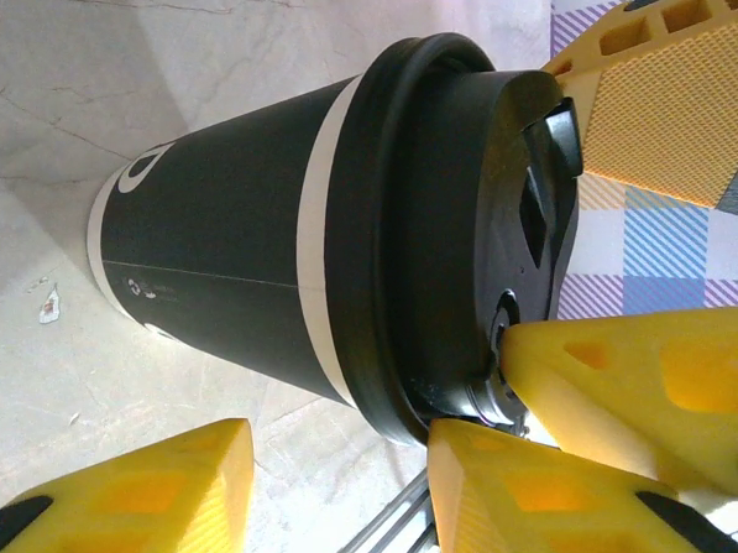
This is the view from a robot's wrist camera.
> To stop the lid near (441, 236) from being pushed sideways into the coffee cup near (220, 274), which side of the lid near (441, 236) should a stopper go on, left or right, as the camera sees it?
left
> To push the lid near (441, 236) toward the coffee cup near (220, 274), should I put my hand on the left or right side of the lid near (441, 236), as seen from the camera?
right
